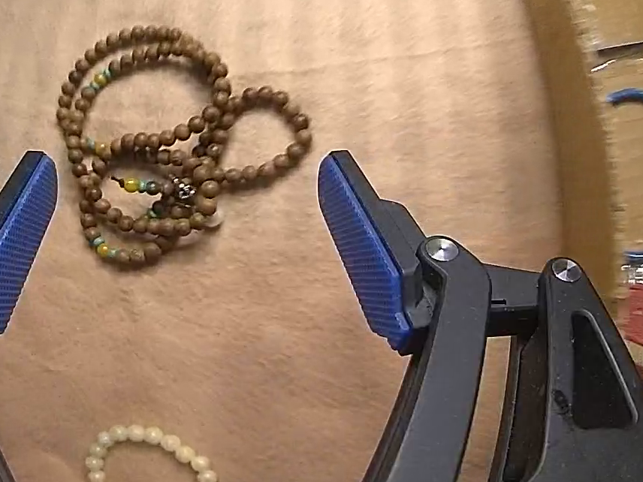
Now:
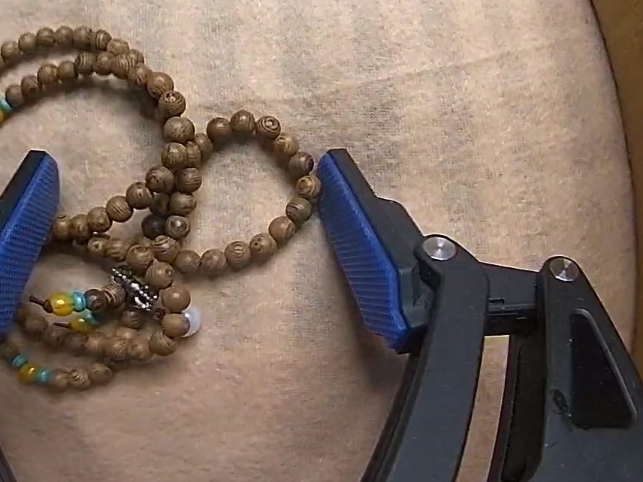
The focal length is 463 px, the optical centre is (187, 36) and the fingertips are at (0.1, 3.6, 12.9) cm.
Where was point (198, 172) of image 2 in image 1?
[232, 117]
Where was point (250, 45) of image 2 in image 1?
[271, 38]
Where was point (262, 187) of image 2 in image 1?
[271, 130]
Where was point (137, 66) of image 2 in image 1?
[198, 50]
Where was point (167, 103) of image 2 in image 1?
[216, 70]
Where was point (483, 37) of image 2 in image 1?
[434, 37]
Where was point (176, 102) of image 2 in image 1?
[222, 69]
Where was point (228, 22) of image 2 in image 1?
[258, 24]
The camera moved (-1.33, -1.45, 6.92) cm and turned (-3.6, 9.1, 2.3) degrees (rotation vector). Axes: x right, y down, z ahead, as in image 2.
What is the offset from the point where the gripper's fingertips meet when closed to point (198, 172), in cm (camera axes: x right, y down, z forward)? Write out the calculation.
In image 1: (232, 117)
Lens distortion: small
Without the rotation = (232, 117) rotated by (3.6, -9.1, -2.3) degrees = (161, 87)
Disparity in y = 87 - 172 = -85 px
Pixels from centre = 87 - 36 = 51 px
Depth = (focal length * move down - pixels from centre * move ahead) / disparity = (463 * (-1.45) - 51 * 6.92) / (-85) = (-671.35 - 352.92) / (-85) = -1024.27 / (-85) = 12.1 cm
Right of the camera = (x - centre x) * depth / focal length = (198 - 187) * 12.1 / 463 = 0.3 cm
Down from the camera = (y - centre y) * depth / focal length = (172 - 36) * 12.1 / 463 = 3.6 cm
From the fingertips = (right, down, depth) - fingertips = (0.3, 3.6, 12.1) - (0.1, 3.6, 12.9) = (0.2, 0.0, -0.8) cm
Between the fingers? yes
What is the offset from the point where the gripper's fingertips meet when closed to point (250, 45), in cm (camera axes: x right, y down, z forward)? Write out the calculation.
In image 1: (271, 38)
Lens distortion: small
Without the rotation = (271, 38) rotated by (3.6, -9.1, -2.3) degrees = (196, 7)
Disparity in x = 196 - 250 = -54 px
Pixels from centre = 196 - 187 = 9 px
Depth = (focal length * move right - pixels from centre * move ahead) / disparity = (463 * (-1.33) - 9 * 6.92) / (-54) = (-615.79 - 62.28) / (-54) = -678.07 / (-54) = 12.6 cm
Right of the camera = (x - centre x) * depth / focal length = (250 - 187) * 12.6 / 463 = 1.7 cm
Down from the camera = (y - centre y) * depth / focal length = (45 - 36) * 12.6 / 463 = 0.2 cm
From the fingertips = (right, down, depth) - fingertips = (1.7, 0.2, 12.6) - (0.1, 3.6, 12.9) = (1.6, -3.4, -0.3) cm
Between the fingers? no
